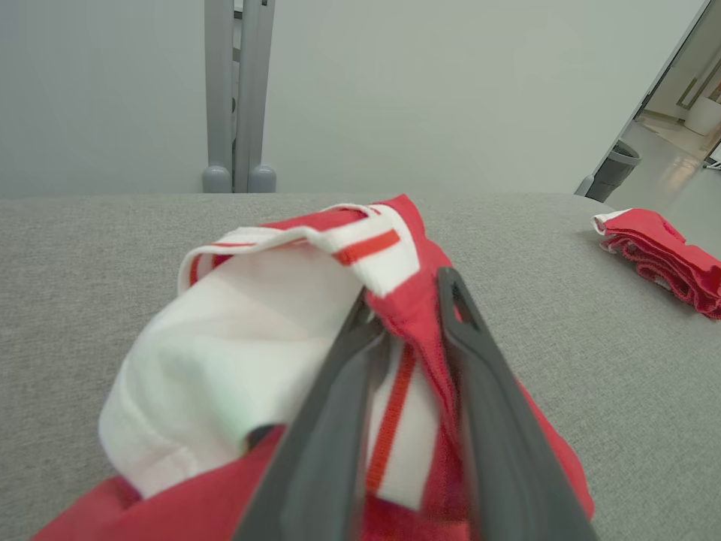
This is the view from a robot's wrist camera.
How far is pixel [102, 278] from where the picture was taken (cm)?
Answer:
22.0cm
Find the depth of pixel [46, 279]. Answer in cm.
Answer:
21.2cm
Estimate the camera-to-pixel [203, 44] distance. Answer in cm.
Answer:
46.0cm
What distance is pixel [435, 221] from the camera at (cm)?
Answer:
35.6cm
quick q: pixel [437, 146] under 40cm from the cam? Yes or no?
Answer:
No
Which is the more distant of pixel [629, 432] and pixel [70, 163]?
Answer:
Pixel [70, 163]
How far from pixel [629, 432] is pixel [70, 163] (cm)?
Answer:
66.5cm
